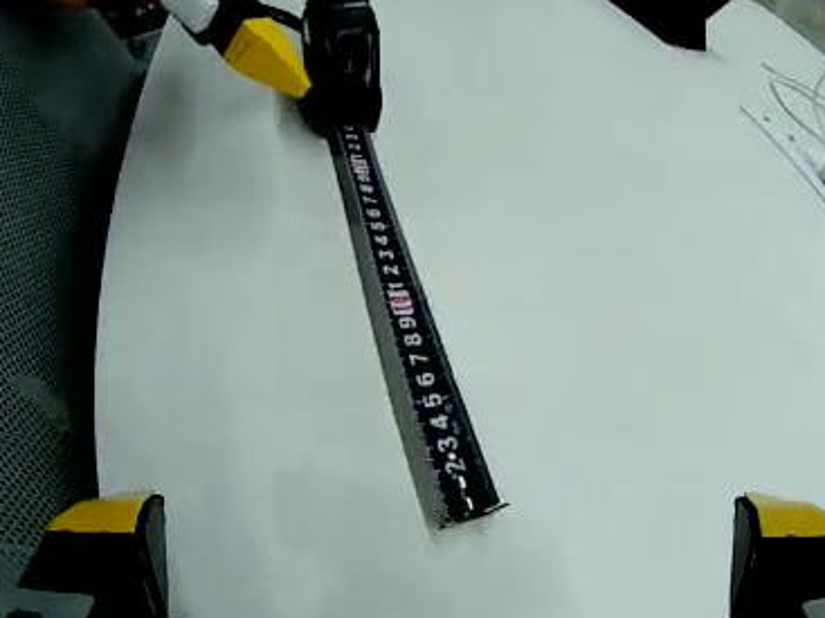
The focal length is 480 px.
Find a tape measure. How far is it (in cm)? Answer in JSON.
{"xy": [432, 419], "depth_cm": 18.8}
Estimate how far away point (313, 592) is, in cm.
15.3
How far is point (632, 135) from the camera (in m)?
0.34
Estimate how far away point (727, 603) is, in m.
0.15
